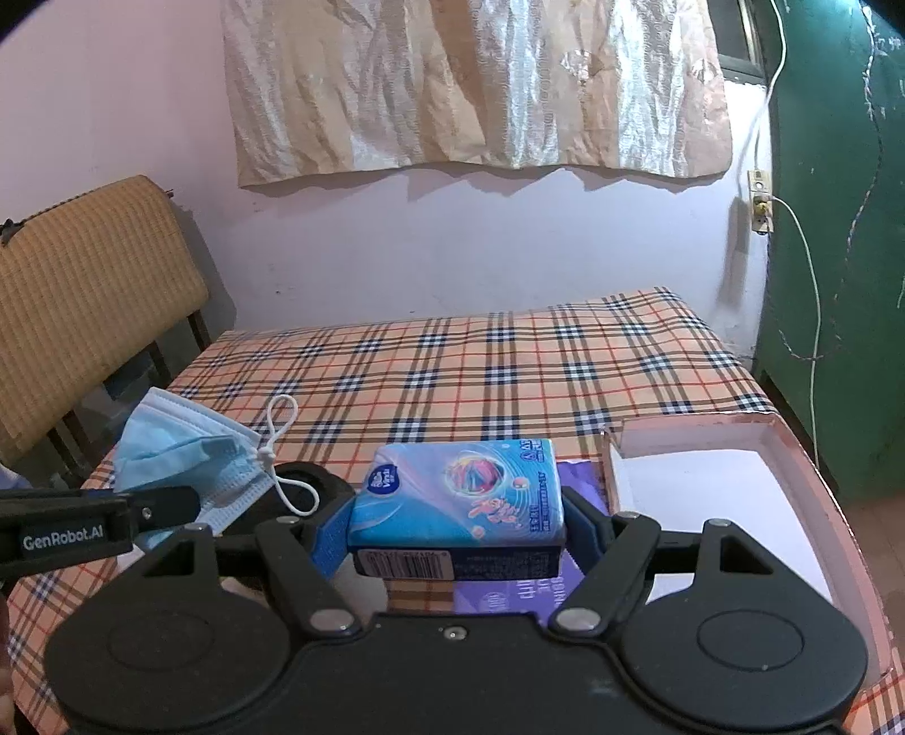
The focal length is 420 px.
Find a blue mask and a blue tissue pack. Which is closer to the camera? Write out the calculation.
Blue mask: pixel (174, 440), depth ≈ 17.2 cm
Blue tissue pack: pixel (451, 511), depth ≈ 12.0 cm
Depths: 12.0 < 17.2
Closer to the camera: blue tissue pack
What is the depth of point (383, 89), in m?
0.81
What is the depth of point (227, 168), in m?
0.96
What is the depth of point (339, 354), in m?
0.62
